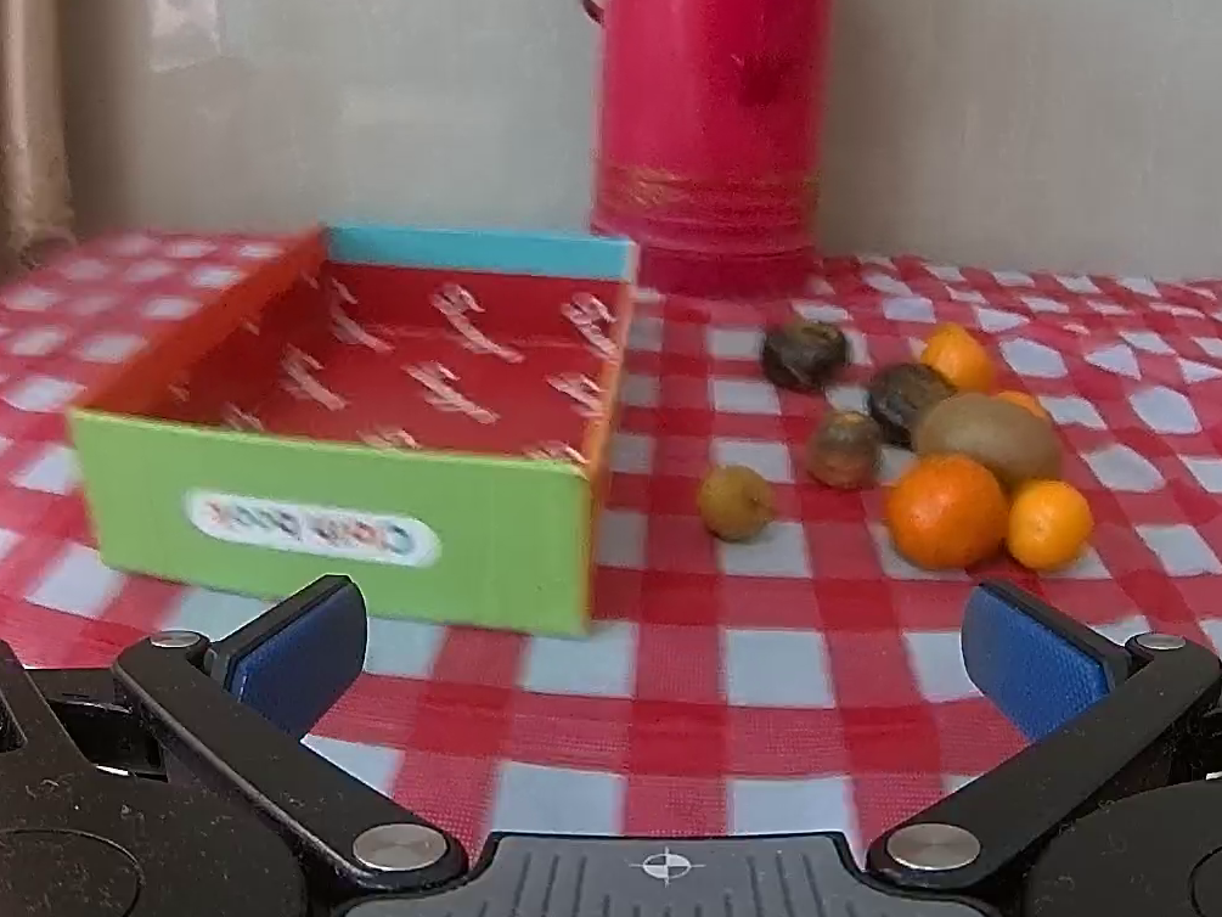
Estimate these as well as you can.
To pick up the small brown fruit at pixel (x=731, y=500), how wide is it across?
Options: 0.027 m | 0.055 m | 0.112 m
0.027 m
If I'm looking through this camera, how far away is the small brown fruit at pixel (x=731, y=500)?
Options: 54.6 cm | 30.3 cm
30.3 cm
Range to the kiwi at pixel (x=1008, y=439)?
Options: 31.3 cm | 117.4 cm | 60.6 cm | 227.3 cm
31.3 cm
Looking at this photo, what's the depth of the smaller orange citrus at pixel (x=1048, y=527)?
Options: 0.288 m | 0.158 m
0.288 m
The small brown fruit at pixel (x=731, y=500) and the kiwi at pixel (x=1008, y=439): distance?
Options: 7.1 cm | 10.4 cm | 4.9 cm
10.4 cm
